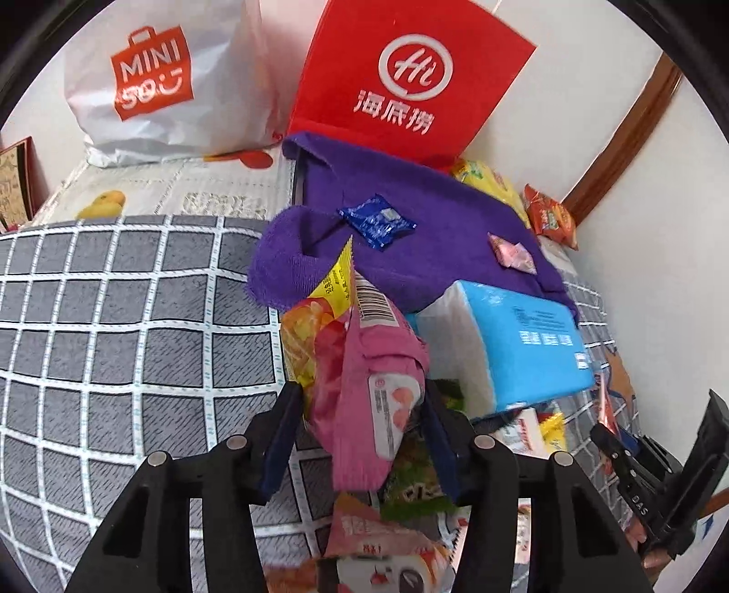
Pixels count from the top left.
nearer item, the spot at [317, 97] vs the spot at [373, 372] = the spot at [373, 372]
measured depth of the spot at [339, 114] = 26cm
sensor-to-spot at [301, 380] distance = 11cm
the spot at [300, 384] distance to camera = 11cm
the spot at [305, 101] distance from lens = 24cm
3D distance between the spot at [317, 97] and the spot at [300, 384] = 30cm
